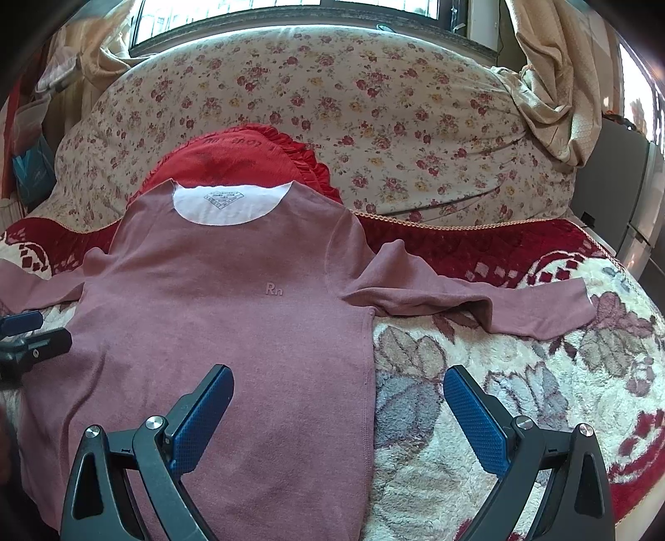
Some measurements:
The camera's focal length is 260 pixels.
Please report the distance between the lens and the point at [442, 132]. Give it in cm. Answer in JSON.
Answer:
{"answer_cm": 45.0}
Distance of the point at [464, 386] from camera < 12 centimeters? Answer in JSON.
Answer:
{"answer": true}
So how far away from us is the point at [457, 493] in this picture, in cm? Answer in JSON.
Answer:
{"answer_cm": 12.8}
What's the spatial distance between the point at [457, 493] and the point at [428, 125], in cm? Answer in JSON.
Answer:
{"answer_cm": 61.0}
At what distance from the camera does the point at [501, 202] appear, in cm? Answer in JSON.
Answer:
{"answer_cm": 45.1}
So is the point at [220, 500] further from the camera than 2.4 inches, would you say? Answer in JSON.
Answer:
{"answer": true}
